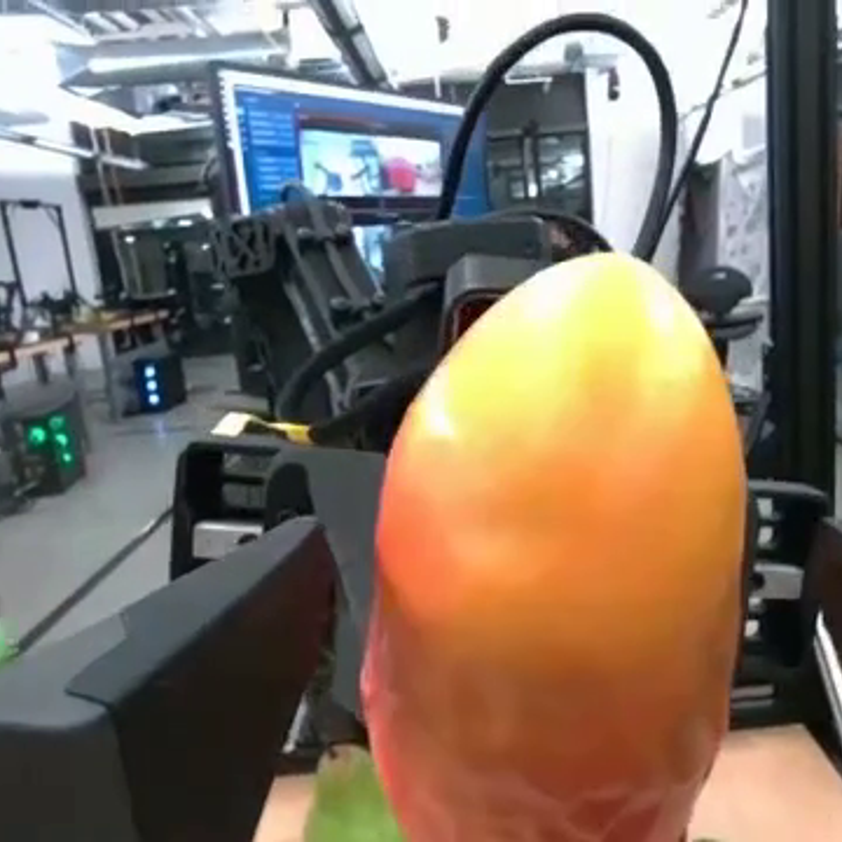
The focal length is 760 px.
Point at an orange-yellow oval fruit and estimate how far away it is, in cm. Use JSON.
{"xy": [557, 630], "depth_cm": 9.2}
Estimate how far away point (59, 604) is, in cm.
296.2
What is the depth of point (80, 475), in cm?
462.8
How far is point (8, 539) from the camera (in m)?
3.739
